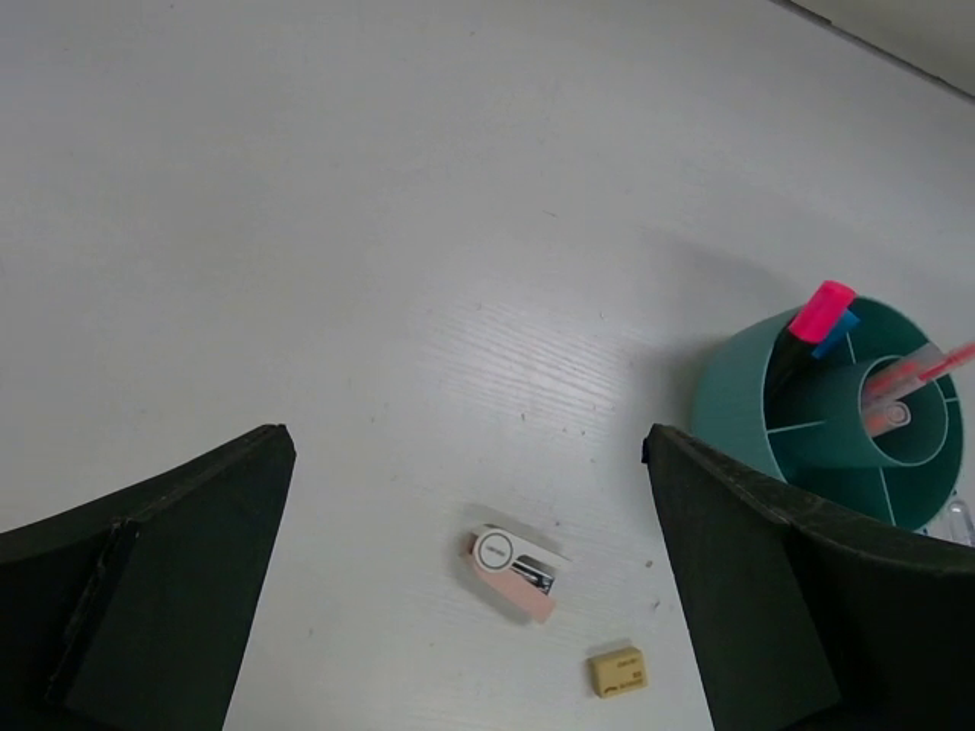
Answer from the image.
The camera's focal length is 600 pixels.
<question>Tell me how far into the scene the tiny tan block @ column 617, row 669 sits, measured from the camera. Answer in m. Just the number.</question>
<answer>0.372</answer>
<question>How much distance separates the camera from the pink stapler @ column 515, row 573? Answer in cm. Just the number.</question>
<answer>35.2</answer>
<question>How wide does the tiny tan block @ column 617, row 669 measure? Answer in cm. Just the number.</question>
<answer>3.6</answer>
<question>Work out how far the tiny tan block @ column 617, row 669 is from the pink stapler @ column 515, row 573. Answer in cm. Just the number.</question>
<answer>9.6</answer>
